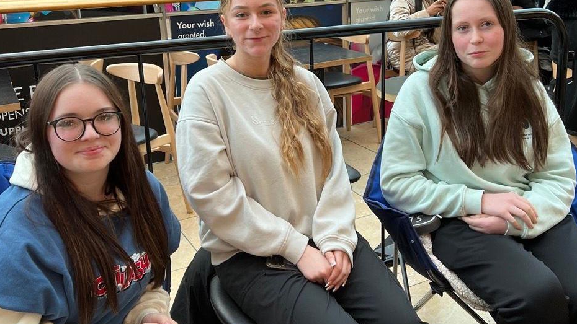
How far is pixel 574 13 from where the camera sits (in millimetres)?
3465

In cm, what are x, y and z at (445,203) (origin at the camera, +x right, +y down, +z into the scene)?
(46, 12, 183)

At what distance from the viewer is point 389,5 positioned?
5.45m

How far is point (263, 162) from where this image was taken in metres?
1.70

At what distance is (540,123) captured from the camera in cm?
194

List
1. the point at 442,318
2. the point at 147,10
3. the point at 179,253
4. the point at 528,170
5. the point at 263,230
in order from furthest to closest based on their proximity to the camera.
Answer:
the point at 147,10, the point at 179,253, the point at 442,318, the point at 528,170, the point at 263,230

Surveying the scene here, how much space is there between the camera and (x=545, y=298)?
5.37 ft

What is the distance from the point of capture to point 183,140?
65.9 inches

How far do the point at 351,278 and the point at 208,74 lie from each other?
2.22ft

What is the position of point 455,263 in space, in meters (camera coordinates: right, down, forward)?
(0.48, 0.29, 1.79)

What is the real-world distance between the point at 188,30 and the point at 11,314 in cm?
350

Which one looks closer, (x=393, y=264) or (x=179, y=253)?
(x=393, y=264)

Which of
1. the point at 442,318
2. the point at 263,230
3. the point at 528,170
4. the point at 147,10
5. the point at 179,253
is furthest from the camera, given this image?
the point at 147,10

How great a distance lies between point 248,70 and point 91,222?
649mm

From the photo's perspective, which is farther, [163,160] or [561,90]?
[163,160]

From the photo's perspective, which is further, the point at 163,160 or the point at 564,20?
the point at 163,160

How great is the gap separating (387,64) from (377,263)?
3.47 metres

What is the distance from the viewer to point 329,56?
4.28 m

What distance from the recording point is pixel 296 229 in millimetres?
1758

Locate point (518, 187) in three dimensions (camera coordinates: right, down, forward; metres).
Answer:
(0.72, 0.08, 1.94)

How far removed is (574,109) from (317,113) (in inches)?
83.4

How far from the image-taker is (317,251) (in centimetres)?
167

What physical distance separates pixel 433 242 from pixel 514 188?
1.03 feet
